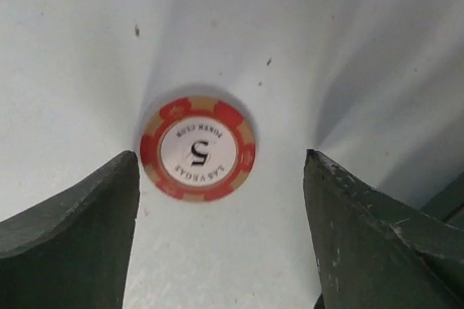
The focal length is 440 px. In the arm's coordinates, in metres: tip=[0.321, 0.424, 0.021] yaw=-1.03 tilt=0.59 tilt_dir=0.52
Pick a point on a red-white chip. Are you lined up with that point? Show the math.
Red-white chip: at (196, 150)
Where the gripper would land: (220, 153)
Gap right in the picture ≈ -0.009 m
Gap up in the picture ≈ 0.002 m
Picture right, in the arm's axes = (cos(yaw), sin(yaw)) = (cos(-1.03), sin(-1.03)) = (0.515, -0.857)
Picture up, in the arm's axes = (-sin(yaw), cos(yaw)) = (0.857, 0.515)
Move = gap right × picture right + gap up × picture up = -0.009 × (0.515, -0.857) + 0.002 × (0.857, 0.515) = (-0.003, 0.009) m
New position = tip + move = (0.321, 0.424) + (-0.003, 0.009) = (0.318, 0.433) m
Length of the move = √((-0.003)² + 0.009²) = 0.009 m
Lined up (within 0.02 m)? 0.009 < 0.02, so yes
